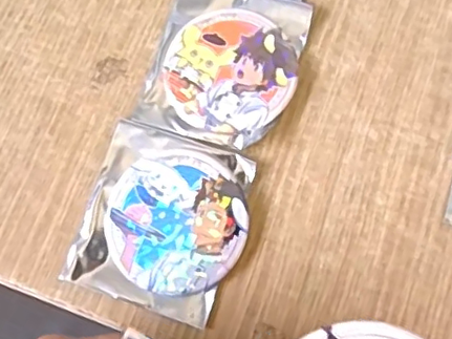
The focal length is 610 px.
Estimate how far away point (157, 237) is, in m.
0.273
